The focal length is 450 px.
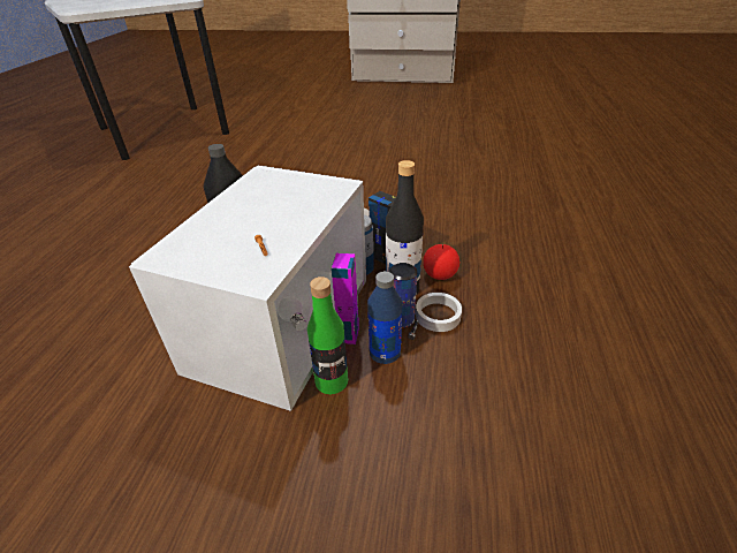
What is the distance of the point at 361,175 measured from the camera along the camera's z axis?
146.0 cm

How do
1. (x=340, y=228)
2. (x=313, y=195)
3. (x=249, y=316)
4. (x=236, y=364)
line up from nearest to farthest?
(x=249, y=316) < (x=236, y=364) < (x=313, y=195) < (x=340, y=228)

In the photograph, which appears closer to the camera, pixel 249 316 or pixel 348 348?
pixel 249 316

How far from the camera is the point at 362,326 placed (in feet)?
3.02

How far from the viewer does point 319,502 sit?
0.64m

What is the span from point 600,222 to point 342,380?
2.820ft

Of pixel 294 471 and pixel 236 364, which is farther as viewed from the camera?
pixel 236 364

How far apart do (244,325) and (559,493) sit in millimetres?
520

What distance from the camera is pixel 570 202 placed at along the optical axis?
1.29 m

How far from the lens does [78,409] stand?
77.8cm

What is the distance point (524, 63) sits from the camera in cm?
249.9

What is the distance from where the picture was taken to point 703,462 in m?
0.68

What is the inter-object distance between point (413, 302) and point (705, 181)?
1.12m

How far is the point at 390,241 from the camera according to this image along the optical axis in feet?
2.96

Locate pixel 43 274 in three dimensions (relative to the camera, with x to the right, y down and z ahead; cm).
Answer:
(-79.0, -0.4, 108.3)

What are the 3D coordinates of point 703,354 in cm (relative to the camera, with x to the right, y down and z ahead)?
(63.2, 14.7, 84.2)

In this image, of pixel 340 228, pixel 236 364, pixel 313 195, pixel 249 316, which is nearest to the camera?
pixel 249 316

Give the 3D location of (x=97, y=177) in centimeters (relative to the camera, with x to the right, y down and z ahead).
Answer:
(-90.8, -33.0, 149.3)

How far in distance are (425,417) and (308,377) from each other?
0.22 meters

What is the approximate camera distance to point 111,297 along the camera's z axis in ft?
3.31

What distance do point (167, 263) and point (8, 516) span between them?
422 mm

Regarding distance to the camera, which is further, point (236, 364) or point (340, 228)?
point (340, 228)

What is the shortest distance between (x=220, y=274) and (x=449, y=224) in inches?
28.69
